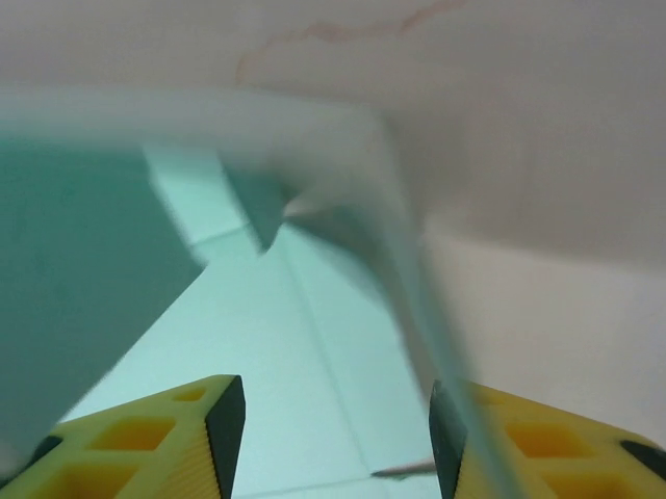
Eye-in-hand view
Find out if the paper box @ (x=282, y=343) is farther than 6 centimeters from the camera
True or false? True
Please tell me the depth of the surface at (x=490, y=155) as seen from the camera. Measure in cm. Leave out the unit. 11.7
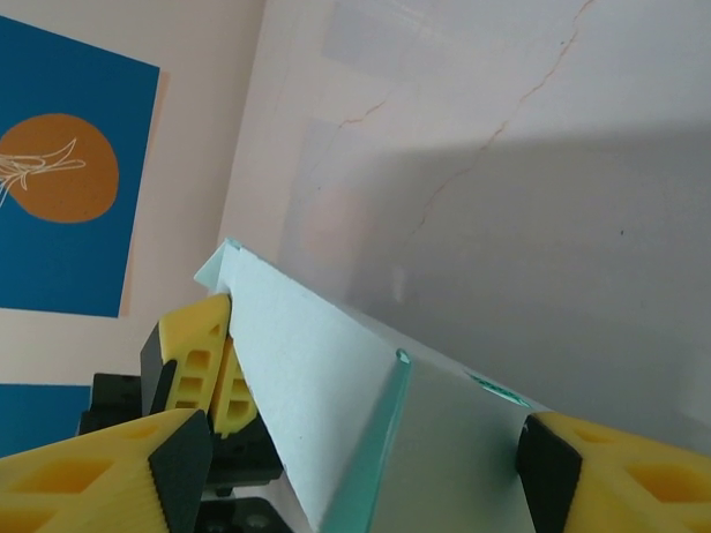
Find out if the card @ (x=302, y=385) is farther than 16 centimeters from the camera
True or false? False
Please tell me the depth of the surface at (x=608, y=174) as seen from the camera. Measure in cm. Leave out the unit. 15.6
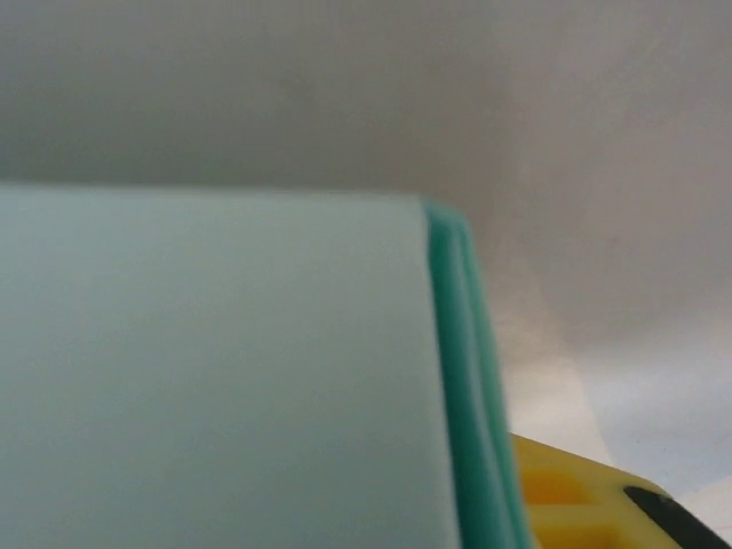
Find out if the surface at (x=639, y=324) is farther than 20 centimeters from the camera
True or false? False
Please tell me the depth of the surface at (x=717, y=253) as seen from the camera. Measure in cm. Leave out the unit. 8.0
